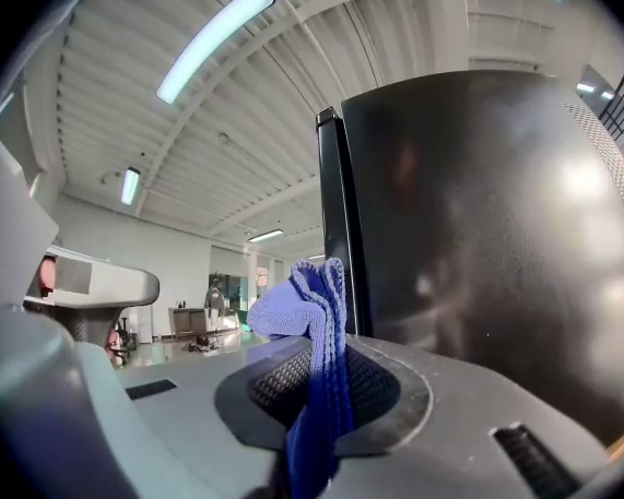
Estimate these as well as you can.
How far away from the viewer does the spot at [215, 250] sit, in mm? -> 4567 mm
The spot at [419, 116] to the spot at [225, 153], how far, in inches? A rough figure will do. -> 104 in
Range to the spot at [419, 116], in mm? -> 105 mm
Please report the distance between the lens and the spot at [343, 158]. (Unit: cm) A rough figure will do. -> 14 cm
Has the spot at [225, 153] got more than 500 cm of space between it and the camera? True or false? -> false
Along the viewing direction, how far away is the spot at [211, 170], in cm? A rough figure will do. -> 230 cm
